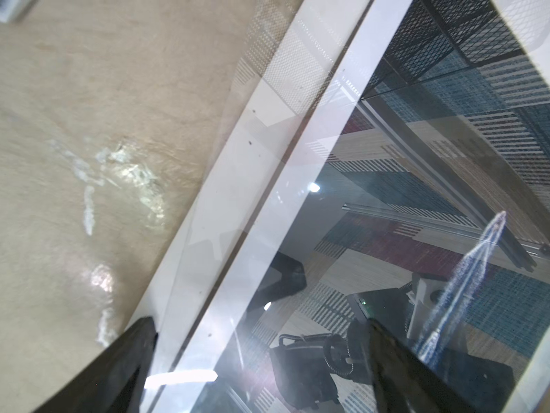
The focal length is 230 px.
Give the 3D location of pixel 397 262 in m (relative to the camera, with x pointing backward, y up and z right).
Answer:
(-0.143, -0.031, 0.072)

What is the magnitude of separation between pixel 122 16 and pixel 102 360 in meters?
0.113

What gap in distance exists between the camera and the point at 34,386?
91mm

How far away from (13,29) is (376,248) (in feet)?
0.587

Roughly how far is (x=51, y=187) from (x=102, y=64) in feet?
0.158

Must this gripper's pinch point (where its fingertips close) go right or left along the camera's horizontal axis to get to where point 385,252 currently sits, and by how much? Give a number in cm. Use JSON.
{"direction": "right", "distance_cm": 7.1}

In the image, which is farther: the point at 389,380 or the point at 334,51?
the point at 334,51

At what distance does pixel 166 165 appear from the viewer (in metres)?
0.094

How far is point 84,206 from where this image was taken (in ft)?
0.283

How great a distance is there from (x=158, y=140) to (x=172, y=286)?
6.0 cm

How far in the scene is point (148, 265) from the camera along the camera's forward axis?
0.098 meters

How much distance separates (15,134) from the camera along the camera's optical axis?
0.247ft

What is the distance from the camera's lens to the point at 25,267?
8.3cm

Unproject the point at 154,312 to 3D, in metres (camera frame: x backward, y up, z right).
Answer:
(-0.100, -0.044, -0.054)

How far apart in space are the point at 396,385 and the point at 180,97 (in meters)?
0.126

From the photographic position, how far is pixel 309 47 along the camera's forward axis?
104 mm

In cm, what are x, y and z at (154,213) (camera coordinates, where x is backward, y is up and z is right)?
(-9.5, -0.3, -5.2)

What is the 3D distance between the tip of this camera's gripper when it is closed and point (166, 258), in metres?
0.048

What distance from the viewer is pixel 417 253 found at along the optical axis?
0.486ft

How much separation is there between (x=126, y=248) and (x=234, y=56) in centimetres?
9.0

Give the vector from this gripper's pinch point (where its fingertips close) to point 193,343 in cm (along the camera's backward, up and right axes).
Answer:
(-1.1, -1.2, -3.0)

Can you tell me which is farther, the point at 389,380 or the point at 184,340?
the point at 184,340

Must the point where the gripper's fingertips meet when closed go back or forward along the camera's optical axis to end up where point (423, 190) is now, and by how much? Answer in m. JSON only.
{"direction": "forward", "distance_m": 0.046}

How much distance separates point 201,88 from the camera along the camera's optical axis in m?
0.094
